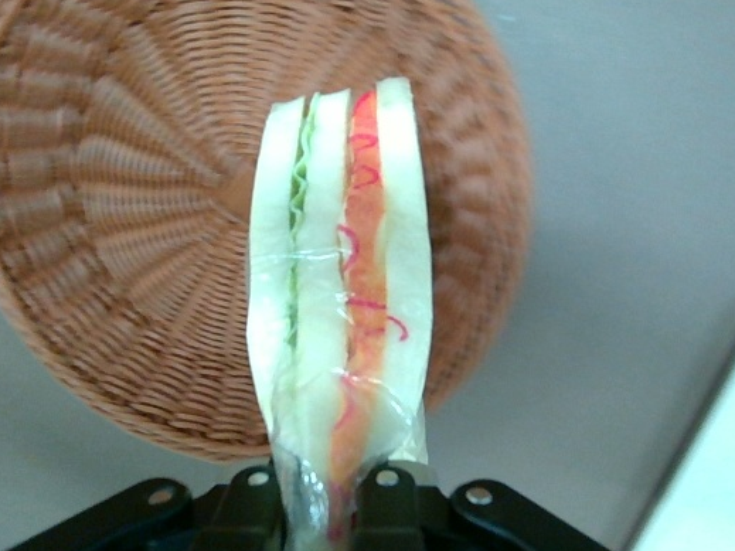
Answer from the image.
Point to a sandwich, then give the depth in inches. Answer: (339, 337), 5.5 inches
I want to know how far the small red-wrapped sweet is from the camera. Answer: I can't answer that: there isn't a small red-wrapped sweet in the photo.
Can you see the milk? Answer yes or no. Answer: no
